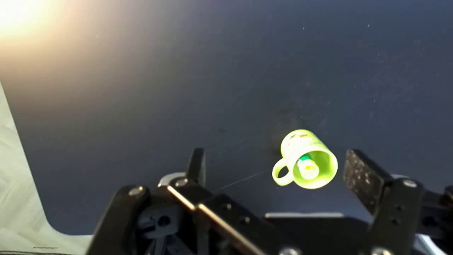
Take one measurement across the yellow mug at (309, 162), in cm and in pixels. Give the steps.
Actual size ≈ 11.2 cm
Edge pixels: (281, 153), (336, 172)
Size in the image = √((336 - 281)² + (172 - 153)²) = 58 px
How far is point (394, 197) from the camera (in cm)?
10.1
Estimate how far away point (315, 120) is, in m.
0.55
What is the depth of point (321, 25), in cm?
47.8
